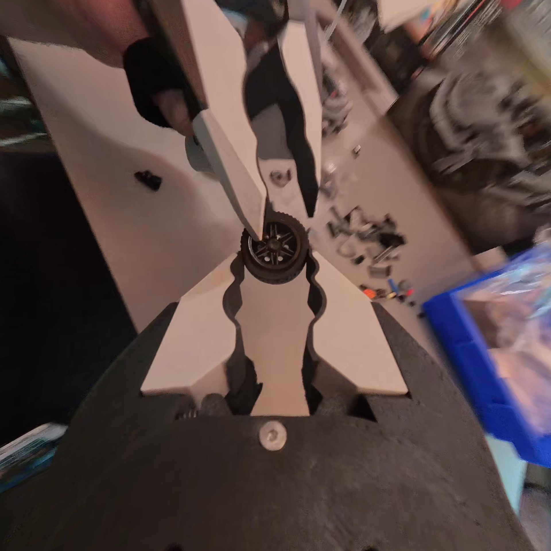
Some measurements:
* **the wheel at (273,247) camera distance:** 13.6 cm
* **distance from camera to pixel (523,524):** 121.9 cm
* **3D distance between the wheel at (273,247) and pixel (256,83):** 10.5 cm
